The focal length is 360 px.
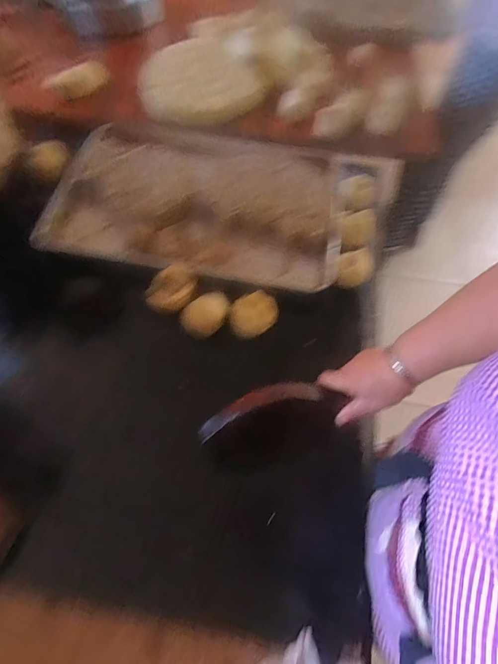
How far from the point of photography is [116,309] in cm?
83.8

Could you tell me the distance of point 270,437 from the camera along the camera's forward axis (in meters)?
0.617

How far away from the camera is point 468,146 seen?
4.063ft

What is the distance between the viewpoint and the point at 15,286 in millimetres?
784

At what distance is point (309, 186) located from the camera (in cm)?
81.8

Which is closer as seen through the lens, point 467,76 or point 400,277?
point 467,76

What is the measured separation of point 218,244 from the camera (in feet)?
2.575

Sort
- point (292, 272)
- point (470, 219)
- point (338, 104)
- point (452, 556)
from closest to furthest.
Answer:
point (452, 556) → point (292, 272) → point (338, 104) → point (470, 219)

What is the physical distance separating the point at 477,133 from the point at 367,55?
0.441 meters

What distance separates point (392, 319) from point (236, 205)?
1.070m

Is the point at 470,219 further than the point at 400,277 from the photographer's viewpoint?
Yes

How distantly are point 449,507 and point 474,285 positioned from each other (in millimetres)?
272

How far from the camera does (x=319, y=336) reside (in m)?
0.781

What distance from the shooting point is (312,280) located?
0.754 m

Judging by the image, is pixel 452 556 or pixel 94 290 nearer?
pixel 452 556

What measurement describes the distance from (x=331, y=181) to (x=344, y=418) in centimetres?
61.1

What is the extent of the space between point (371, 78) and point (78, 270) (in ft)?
3.501

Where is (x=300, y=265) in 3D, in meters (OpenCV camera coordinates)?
(0.110, -0.142, 0.774)

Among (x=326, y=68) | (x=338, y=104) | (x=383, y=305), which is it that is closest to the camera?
(x=338, y=104)

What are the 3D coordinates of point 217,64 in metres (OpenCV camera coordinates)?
(-0.082, -0.690, 0.937)

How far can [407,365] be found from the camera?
45.5cm

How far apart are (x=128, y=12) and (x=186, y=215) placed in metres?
0.856

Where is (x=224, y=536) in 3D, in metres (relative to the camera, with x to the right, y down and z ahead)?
(-0.040, 0.342, 0.606)
